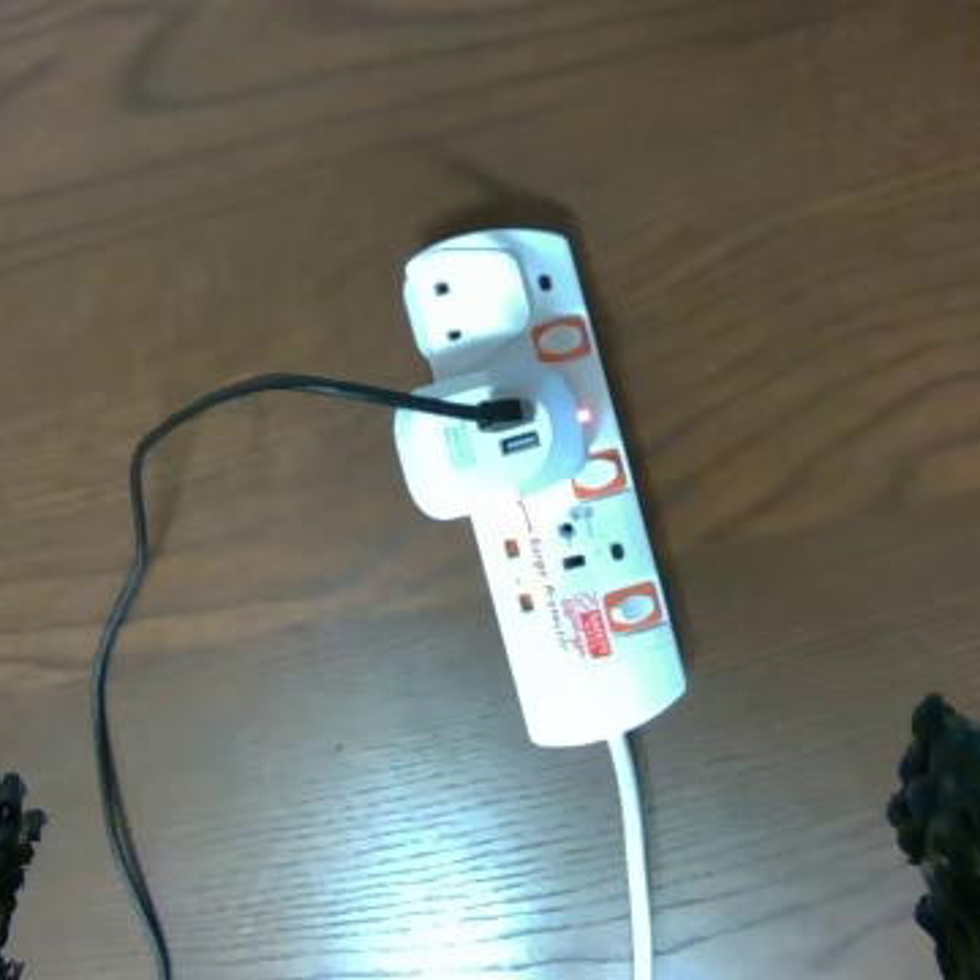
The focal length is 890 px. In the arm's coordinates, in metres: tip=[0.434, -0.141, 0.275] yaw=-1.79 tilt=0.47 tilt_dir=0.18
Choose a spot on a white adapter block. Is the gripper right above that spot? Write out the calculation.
White adapter block: at (532, 477)
Spot straight below the gripper: (554, 576)
Offset right in the picture ≈ -0.008 m
Offset up in the picture ≈ 0.038 m
Picture right, in the arm's axes = (cos(yaw), sin(yaw)) = (cos(-1.79), sin(-1.79)) = (-0.217, -0.976)
Picture up, in the arm's axes = (-sin(yaw), cos(yaw)) = (0.976, -0.217)
Move = offset right · picture right + offset up · picture up = -0.008 · (-0.217, -0.976) + 0.038 · (0.976, -0.217) = (0.039, 0.000) m
Target = tip + move = (0.434, -0.141) + (0.039, 0.000) = (0.473, -0.141) m
Distance to move = √(0.039² + 0.000²) = 0.039 m
Lined up (within 0.02 m)? 0.039 ≥ 0.02, so no
